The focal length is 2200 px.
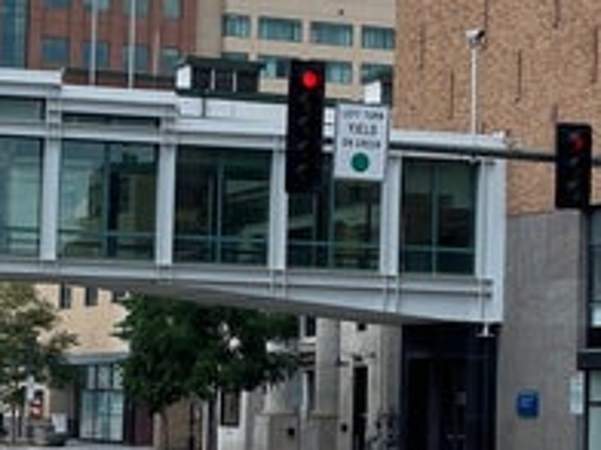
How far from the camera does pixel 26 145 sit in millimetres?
51913

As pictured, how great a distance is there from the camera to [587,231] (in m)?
50.7

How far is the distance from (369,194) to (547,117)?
18.0 ft

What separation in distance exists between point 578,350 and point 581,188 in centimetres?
2267

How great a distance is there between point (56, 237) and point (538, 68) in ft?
38.8

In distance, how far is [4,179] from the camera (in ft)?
170

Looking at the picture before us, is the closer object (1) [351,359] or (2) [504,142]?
(2) [504,142]

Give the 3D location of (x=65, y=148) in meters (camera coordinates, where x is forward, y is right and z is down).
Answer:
(52.21, -5.56, -1.83)

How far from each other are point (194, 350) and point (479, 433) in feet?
29.8

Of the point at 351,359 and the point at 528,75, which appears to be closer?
the point at 528,75

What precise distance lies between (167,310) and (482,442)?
10514 millimetres

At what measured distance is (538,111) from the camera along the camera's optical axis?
51.8 meters

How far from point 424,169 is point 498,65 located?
324 centimetres

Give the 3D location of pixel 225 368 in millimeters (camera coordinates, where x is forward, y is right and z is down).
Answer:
(59278, -2009, 3868)

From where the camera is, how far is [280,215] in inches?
2103

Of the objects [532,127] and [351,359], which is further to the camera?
[351,359]

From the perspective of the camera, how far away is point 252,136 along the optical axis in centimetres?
5314

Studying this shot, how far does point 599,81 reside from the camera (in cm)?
4927

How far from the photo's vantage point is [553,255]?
171 feet

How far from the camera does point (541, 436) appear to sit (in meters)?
51.3

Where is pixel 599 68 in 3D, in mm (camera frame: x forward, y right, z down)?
(49371, 6488, -3416)
